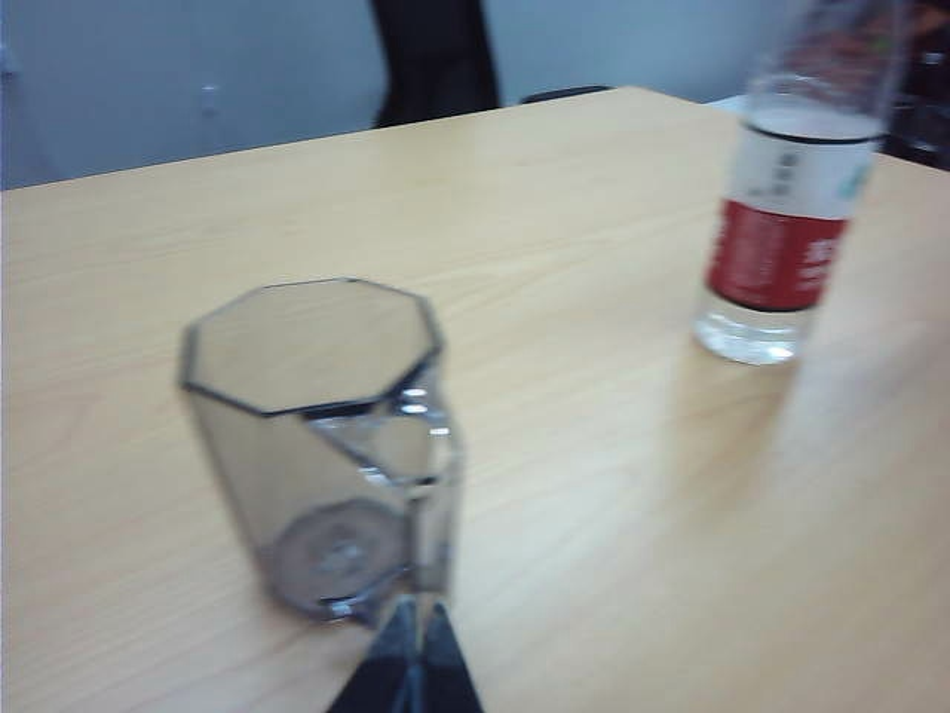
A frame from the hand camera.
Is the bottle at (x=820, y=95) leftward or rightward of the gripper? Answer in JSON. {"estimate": "right"}
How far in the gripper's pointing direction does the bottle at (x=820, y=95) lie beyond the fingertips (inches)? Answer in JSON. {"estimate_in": 10}
